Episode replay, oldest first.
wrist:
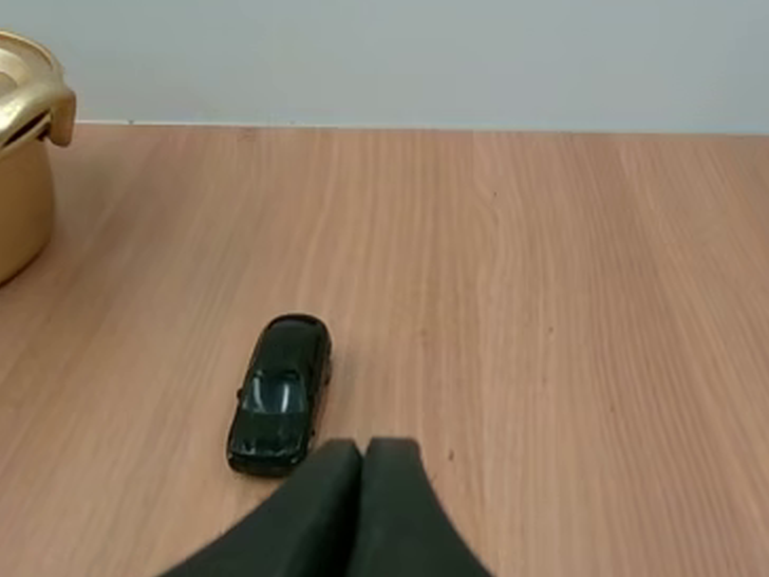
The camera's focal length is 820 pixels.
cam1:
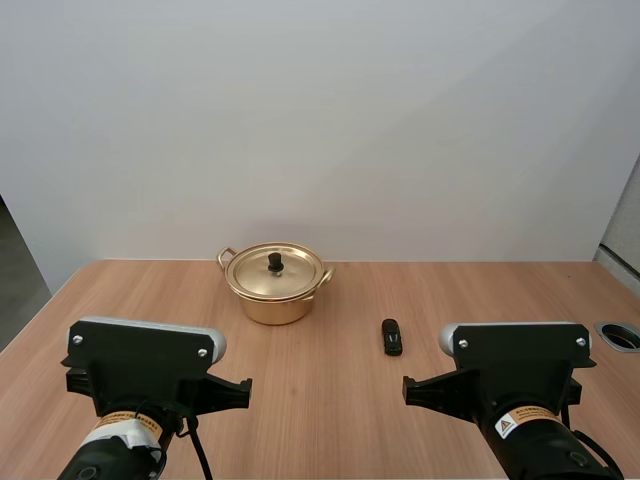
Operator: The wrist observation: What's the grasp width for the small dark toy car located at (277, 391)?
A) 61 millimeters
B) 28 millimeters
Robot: B
